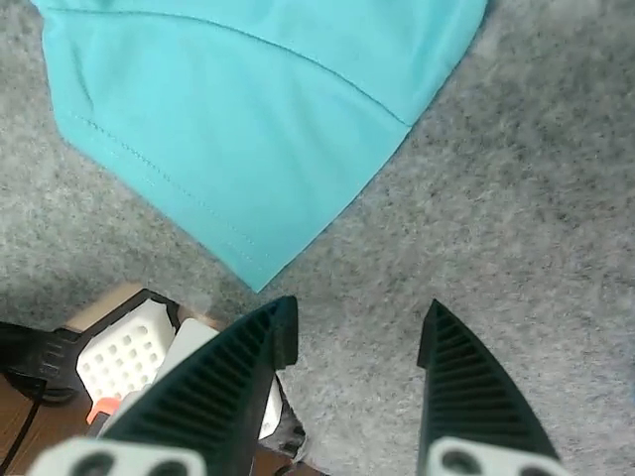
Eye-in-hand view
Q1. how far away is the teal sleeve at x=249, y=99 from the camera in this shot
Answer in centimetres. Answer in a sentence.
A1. The distance between the lens and the teal sleeve at x=249, y=99 is 17.6 centimetres.

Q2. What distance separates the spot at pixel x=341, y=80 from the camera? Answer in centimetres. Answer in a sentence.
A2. Measured from the camera, the spot at pixel x=341, y=80 is 17.0 centimetres away.

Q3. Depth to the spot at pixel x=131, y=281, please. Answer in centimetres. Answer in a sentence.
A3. The distance from the camera to the spot at pixel x=131, y=281 is 22.3 centimetres.

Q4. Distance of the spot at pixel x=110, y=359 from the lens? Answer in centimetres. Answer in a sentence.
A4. The distance between the lens and the spot at pixel x=110, y=359 is 22.1 centimetres.

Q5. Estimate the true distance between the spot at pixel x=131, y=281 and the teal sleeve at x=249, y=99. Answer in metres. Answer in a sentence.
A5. Measured in 3D, the distance from the spot at pixel x=131, y=281 to the teal sleeve at x=249, y=99 is 0.111 metres.

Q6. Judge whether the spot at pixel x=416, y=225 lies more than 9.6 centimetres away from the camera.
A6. Yes

